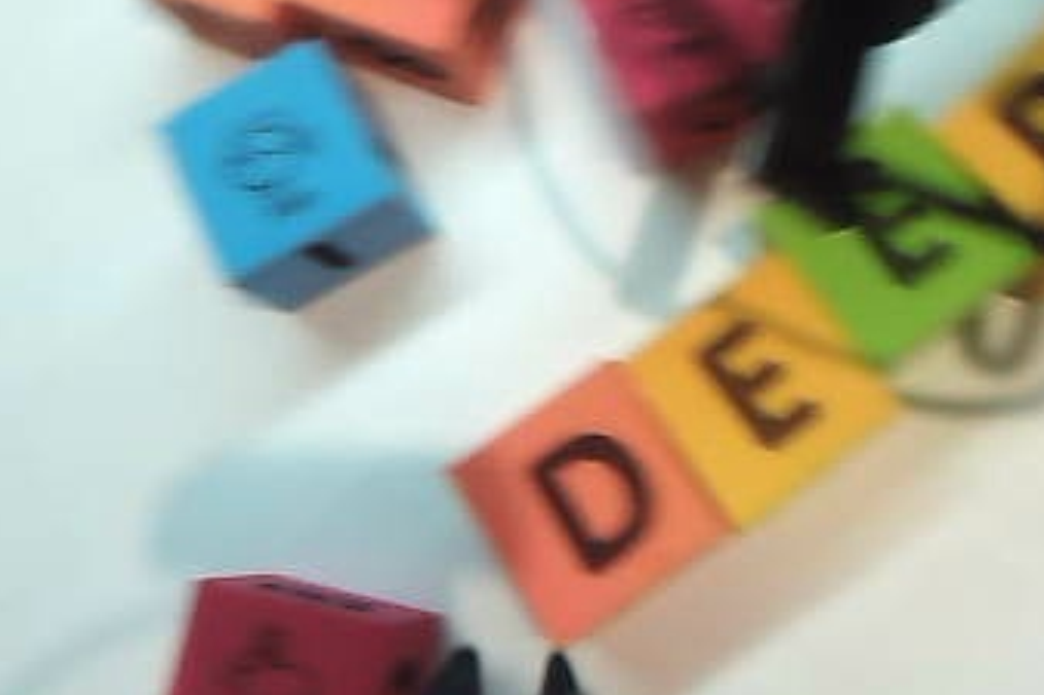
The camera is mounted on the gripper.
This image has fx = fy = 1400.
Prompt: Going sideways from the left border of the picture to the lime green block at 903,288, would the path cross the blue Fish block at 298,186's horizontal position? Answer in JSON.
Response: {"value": "yes"}

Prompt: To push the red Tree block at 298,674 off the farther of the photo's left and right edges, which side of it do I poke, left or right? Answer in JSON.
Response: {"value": "left"}

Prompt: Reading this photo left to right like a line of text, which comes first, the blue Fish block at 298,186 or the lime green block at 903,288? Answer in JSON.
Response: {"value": "the blue Fish block"}

